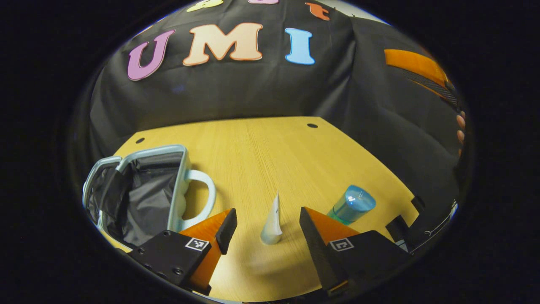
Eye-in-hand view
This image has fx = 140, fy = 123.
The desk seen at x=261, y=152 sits 40 centimeters from the camera.
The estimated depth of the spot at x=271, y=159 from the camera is 37 centimeters.
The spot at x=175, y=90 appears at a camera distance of 44 centimeters.
